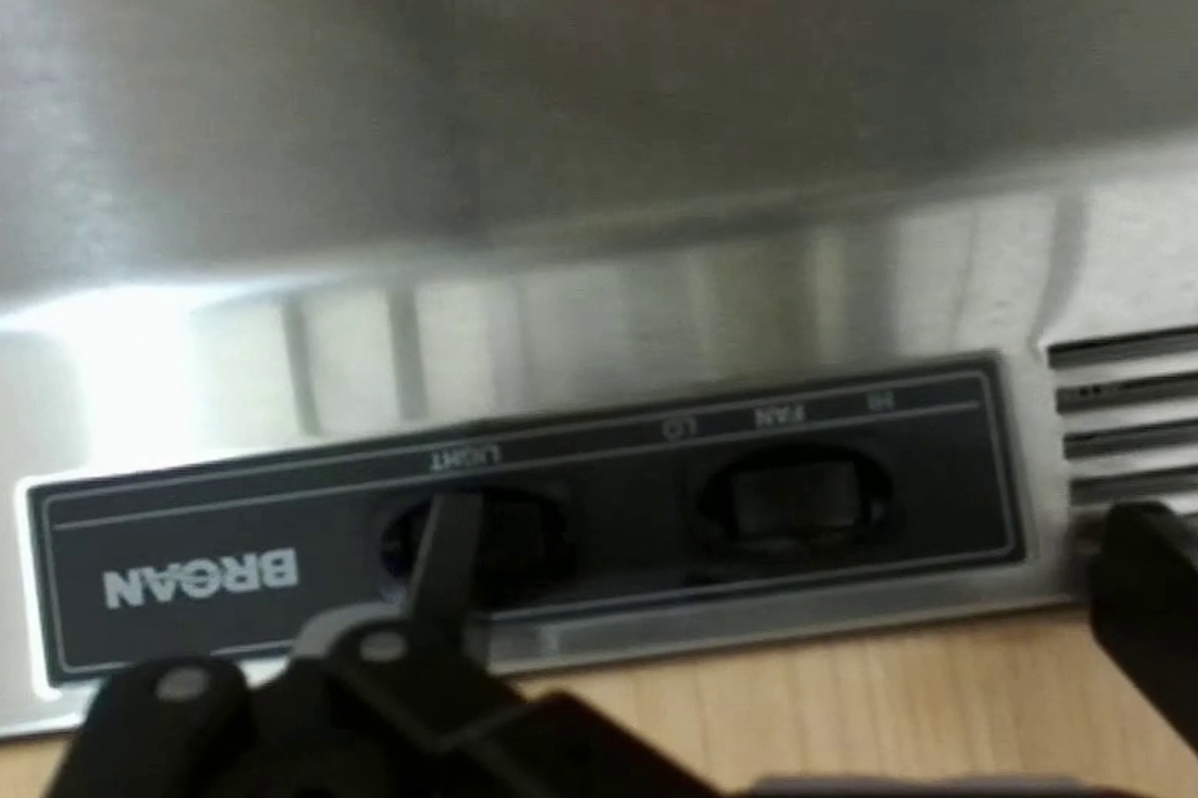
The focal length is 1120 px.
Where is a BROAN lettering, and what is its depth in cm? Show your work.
Position in the image: (247, 572)
Edge pixels: (105, 591), (298, 567)
Size in the image = √((298 − 105)² + (591 − 567)²) = 194 px
Real size ≈ 2.9 cm
Depth = focal length × real size ÷ size in the image = 1120 × 2.9 ÷ 194 = 16.7 cm
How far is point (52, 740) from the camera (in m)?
0.169
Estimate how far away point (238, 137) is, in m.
0.138
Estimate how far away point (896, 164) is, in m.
0.158
